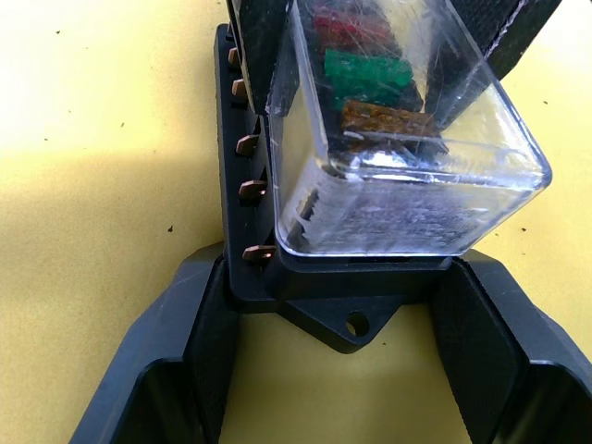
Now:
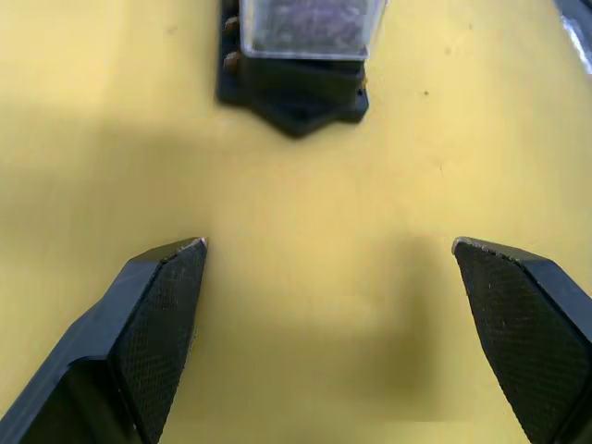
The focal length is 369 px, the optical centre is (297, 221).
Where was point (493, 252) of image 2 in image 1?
on the gripper
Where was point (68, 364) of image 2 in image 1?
on the gripper
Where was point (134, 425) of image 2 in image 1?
on the gripper
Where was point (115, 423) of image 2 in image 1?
on the gripper
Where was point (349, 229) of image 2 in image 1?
out of view
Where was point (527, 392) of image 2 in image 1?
on the gripper
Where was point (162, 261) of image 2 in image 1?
on the gripper
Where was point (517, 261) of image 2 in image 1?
on the gripper
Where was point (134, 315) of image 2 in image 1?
on the gripper
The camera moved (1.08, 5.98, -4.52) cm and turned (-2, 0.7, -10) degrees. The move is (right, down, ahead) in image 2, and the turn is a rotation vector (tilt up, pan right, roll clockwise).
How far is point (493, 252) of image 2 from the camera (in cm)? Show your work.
Match in image 1: it moves with the camera, so can't triangulate
Depth by eye ≈ 8.5 cm
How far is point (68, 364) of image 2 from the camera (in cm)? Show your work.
Match in image 1: it moves with the camera, so can't triangulate
Depth by eye ≈ 5.5 cm
